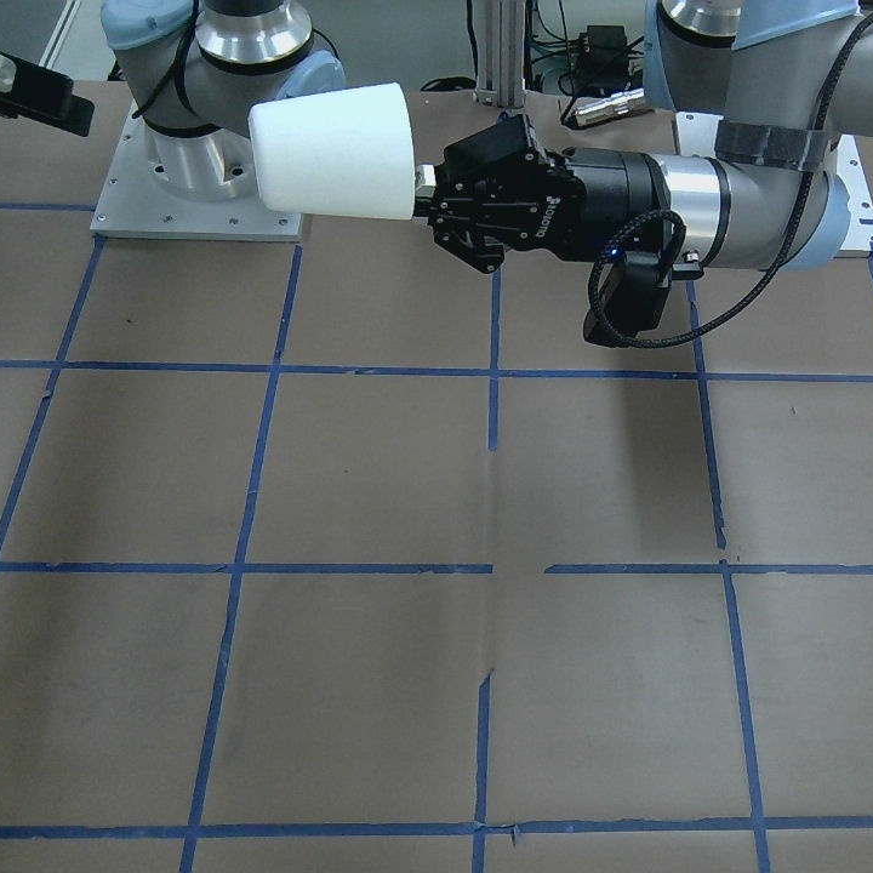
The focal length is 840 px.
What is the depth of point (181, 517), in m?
0.86
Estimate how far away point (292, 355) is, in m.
0.97
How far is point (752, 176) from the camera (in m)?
0.58
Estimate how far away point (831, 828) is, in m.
0.74
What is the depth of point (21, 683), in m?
0.77
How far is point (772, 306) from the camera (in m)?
1.04
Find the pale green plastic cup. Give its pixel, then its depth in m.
(343, 152), 0.467 m
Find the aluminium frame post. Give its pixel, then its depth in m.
(501, 24), 1.092 m
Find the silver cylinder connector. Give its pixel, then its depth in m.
(623, 103), 1.180 m
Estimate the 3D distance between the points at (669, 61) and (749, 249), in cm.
45.6
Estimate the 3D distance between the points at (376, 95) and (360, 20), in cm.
212.2
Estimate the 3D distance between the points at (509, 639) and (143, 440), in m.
0.45
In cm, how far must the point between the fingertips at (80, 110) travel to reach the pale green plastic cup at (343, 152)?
15.4
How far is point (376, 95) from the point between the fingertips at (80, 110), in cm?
16.8
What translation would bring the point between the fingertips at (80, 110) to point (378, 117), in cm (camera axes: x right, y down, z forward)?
17.0, 0.6, -0.5
